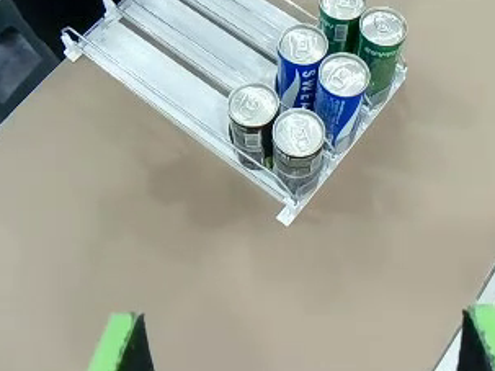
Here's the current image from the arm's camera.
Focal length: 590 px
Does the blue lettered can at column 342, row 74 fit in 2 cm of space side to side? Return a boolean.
False
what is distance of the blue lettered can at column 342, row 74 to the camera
58.4 cm
